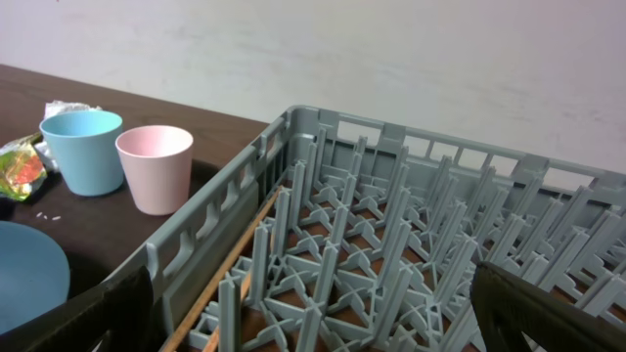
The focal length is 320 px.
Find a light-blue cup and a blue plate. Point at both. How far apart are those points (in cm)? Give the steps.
Light-blue cup: pixel (94, 156), depth ~ 34.1 cm
Blue plate: pixel (33, 260), depth ~ 24.8 cm
Gap across the image ~ 8.8 cm
Depth gap = 34.1 - 24.8 = 9.3 cm
Straight-line distance = sqrt(gap across the image**2 + depth gap**2) = sqrt(8.8**2 + 9.3**2) = 12.8 cm
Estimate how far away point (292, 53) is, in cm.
57.6
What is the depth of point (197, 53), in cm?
61.8
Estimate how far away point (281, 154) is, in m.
0.427
